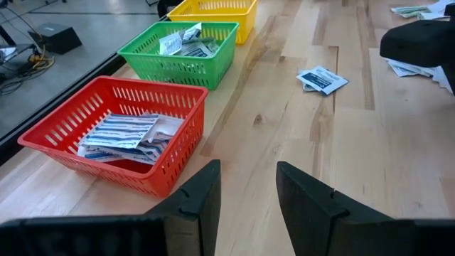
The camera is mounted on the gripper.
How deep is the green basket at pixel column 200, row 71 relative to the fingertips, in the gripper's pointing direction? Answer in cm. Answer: 21.5
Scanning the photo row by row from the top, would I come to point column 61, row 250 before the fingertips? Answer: no
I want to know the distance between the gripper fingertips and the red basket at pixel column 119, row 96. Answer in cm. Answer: 23.6
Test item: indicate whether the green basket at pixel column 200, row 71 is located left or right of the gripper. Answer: left
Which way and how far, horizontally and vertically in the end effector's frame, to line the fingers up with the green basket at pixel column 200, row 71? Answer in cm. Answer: 5.0 left, then 2.4 up
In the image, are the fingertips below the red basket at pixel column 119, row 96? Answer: yes
